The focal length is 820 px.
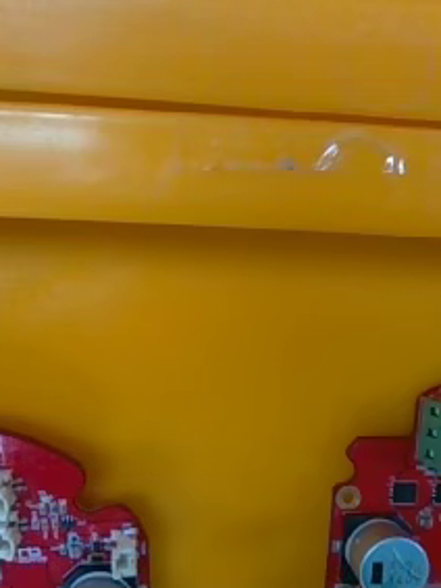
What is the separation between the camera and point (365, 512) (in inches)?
7.50

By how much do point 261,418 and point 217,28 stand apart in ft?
0.334

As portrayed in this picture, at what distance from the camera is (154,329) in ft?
0.609

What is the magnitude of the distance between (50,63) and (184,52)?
17 mm

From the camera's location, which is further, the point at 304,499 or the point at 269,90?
the point at 304,499

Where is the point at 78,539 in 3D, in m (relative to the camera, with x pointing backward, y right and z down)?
(-0.184, -0.033, 0.057)

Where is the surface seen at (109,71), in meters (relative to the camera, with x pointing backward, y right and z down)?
(-0.113, -0.015, -0.029)

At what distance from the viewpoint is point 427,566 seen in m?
0.175

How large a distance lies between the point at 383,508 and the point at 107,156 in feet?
0.383

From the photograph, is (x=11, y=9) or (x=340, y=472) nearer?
(x=11, y=9)

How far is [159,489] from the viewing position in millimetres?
193

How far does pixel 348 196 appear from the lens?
118mm

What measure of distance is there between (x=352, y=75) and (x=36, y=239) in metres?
0.089

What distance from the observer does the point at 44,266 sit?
0.595ft

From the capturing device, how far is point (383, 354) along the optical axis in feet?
0.625

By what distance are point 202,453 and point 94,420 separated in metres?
0.027

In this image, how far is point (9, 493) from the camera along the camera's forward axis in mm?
176

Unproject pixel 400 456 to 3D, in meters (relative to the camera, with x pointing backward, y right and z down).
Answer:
(-0.191, 0.043, 0.039)

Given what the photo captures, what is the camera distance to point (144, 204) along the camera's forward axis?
11.6 cm

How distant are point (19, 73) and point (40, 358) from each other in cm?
8.6
